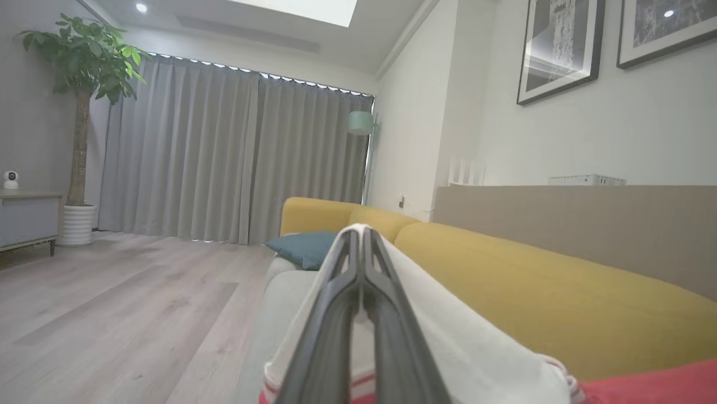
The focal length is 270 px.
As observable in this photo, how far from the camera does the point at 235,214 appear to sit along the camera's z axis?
331.4 cm

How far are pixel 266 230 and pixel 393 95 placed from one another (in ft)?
7.14

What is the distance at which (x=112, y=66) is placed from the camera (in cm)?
228.0

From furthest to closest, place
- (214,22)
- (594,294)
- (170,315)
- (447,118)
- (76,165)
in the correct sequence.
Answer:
(214,22) → (76,165) → (447,118) → (170,315) → (594,294)

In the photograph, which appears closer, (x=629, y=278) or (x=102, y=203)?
(x=629, y=278)

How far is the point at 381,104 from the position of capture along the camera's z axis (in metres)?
3.25

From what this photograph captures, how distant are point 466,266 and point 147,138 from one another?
145.16 inches

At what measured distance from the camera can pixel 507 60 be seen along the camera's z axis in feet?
5.20

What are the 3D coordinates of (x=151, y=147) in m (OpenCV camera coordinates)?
(-2.383, -0.774, 3.074)

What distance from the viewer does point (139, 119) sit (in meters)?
3.03

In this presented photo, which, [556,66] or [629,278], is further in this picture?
[556,66]

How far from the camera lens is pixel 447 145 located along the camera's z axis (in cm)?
172.5

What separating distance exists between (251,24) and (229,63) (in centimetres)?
57.1

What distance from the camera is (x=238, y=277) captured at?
7.117 feet

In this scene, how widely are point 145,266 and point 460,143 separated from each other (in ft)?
8.30

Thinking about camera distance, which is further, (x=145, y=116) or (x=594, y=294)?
(x=145, y=116)

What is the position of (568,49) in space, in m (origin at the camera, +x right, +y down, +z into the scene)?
(0.923, -0.730, 1.159)

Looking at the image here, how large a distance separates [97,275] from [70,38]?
6.517 ft

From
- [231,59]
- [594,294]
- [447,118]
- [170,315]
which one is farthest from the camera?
[231,59]

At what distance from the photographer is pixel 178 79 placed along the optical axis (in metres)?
3.09

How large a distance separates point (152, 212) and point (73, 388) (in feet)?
9.01

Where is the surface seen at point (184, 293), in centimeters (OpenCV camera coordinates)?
(-113.2, 51.1, 174.9)

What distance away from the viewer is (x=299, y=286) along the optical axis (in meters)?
1.15
